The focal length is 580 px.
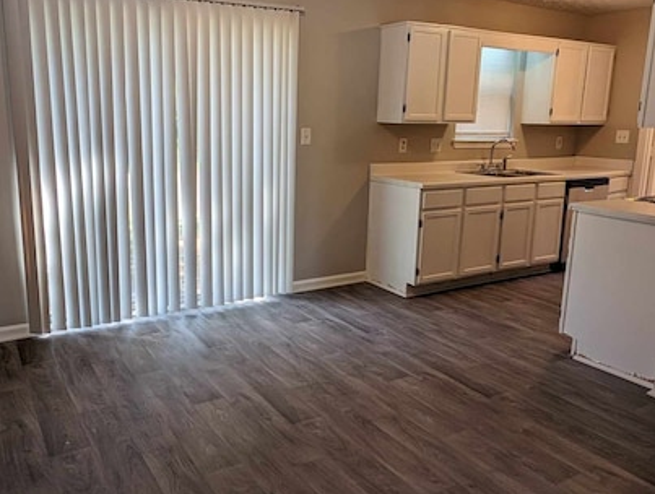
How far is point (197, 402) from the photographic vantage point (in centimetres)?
285

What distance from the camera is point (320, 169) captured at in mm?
4584

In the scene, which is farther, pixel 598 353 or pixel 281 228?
pixel 281 228

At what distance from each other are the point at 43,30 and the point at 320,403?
2.59 meters

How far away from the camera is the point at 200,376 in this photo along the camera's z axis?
313 centimetres

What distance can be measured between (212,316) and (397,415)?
1.70m

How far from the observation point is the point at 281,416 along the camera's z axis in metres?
2.75

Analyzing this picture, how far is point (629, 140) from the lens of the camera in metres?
5.84

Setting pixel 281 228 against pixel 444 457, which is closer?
pixel 444 457

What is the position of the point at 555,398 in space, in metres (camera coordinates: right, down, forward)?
(1.15, 0.77, 3.05)

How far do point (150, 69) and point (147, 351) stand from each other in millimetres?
1755

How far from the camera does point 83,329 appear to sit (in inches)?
145

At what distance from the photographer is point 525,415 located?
2.87 metres

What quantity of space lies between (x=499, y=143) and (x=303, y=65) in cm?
230

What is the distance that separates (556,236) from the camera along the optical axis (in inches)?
210

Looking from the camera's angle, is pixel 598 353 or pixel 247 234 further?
pixel 247 234

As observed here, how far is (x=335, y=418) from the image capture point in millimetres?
2760

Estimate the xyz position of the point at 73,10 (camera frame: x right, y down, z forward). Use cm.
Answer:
(-148, -138, 330)

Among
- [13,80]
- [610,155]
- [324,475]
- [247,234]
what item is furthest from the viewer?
[610,155]

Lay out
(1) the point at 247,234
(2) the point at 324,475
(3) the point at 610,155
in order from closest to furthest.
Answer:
(2) the point at 324,475, (1) the point at 247,234, (3) the point at 610,155

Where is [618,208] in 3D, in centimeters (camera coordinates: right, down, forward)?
(161, -21, 332)

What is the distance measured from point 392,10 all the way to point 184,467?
3.80 meters

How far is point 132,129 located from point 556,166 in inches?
174
